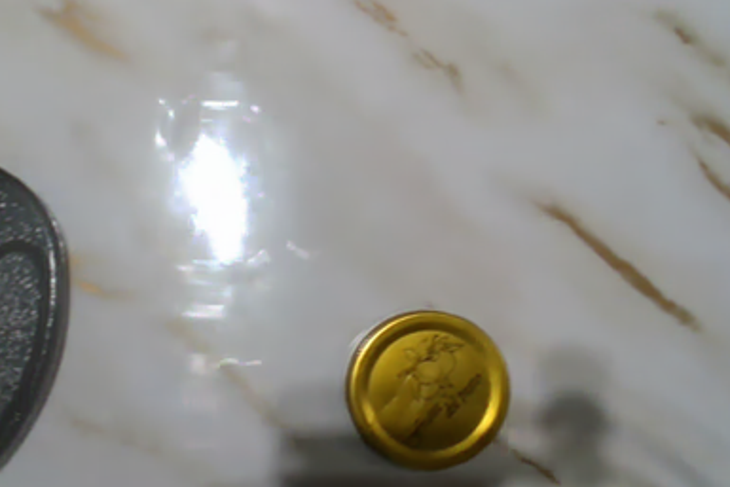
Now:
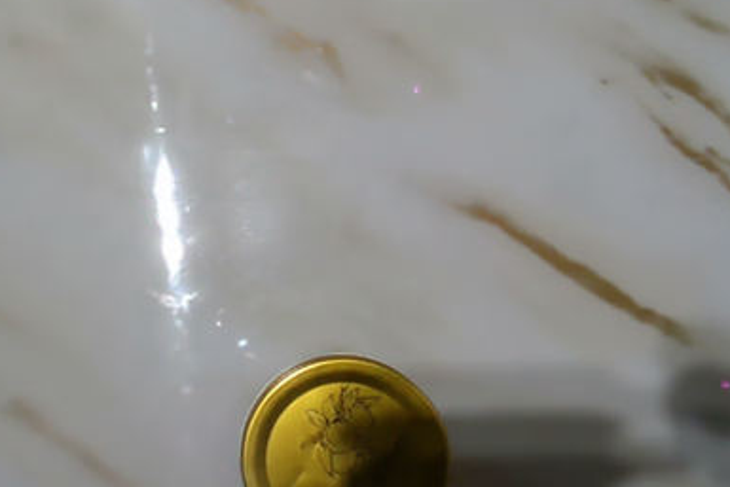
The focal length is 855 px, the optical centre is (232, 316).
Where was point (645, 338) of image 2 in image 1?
[666, 324]
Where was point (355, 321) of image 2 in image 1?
[447, 285]
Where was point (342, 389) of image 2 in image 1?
[434, 336]
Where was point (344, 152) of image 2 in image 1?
[454, 153]
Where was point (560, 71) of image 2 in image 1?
[629, 110]
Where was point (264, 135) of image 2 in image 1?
[394, 133]
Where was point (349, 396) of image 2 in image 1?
[439, 342]
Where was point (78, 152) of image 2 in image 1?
[247, 129]
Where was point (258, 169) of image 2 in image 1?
[386, 159]
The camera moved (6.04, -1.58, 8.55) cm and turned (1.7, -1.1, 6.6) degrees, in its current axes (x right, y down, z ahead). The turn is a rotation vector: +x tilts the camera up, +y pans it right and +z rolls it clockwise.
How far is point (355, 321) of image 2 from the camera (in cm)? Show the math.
Match in image 1: (447, 285)
Lens distortion: small
Corrected for the turn = (447, 285) rotated by (-1.7, 1.1, -6.6) degrees = (461, 285)
Shift in x = 461 - 355 = 106 px
Pixels from centre = 461 - 232 = 229 px
Depth = (focal length * move right - pixels from centre * move ahead) / shift = (855 * 6.04 - 229 * 8.55) / 106 = (5164.2 - 1957.95) / 106 = 3206.25 / 106 = 30.2 cm
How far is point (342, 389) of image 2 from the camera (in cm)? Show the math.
Match in image 1: (434, 336)
Lens distortion: small
Corrected for the turn = (434, 336) rotated by (-1.7, 1.1, -6.6) degrees = (454, 337)
Shift in x = 454 - 342 = 112 px
Pixels from centre = 454 - 232 = 222 px
Depth = (focal length * move right - pixels from centre * move ahead) / shift = (855 * 6.04 - 222 * 8.55) / 112 = (5164.2 - 1898.1) / 112 = 3266.1 / 112 = 29.2 cm
